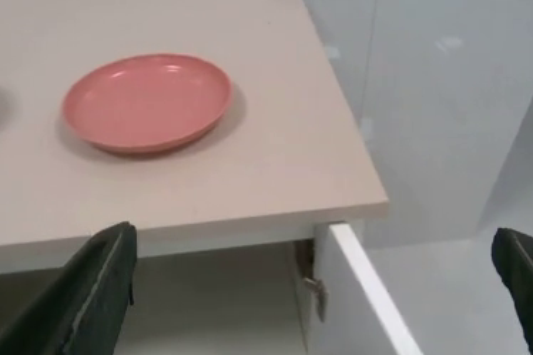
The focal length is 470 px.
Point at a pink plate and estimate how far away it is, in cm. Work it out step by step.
Position in the image: (150, 101)
Edge pixels: (63, 103), (228, 103)
Apparent size = 228 - 63 = 165 px
Real size ≈ 16.2 cm
Depth = focal length × real size / apparent size = 470 × 16.2 / 165 = 46.1 cm
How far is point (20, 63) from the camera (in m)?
0.52
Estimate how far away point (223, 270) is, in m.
0.78
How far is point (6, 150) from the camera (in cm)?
44.7
